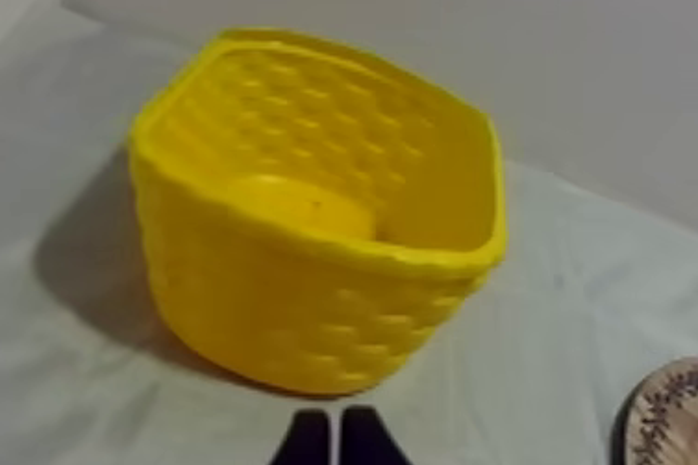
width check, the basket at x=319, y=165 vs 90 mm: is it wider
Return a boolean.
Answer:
true
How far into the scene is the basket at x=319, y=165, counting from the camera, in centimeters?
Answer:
52.8
